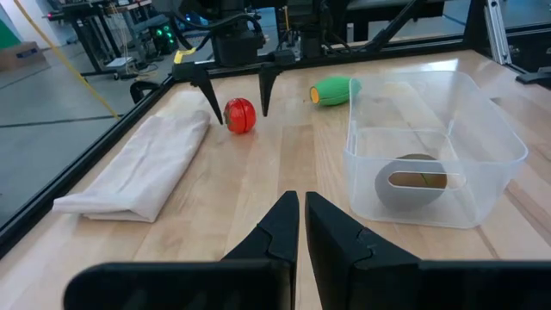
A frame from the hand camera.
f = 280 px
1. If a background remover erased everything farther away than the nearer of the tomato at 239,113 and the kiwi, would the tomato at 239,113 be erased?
yes
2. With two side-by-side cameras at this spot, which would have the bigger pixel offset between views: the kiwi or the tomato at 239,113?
the kiwi
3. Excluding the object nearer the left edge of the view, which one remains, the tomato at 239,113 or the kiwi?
the kiwi
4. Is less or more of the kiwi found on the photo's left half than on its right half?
less
